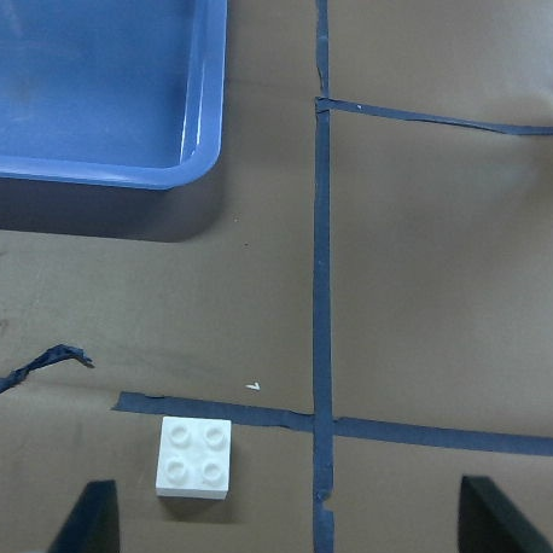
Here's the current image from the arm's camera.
**What's the distance between the gripper's fingertips and the tray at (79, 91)?**
330 millimetres.

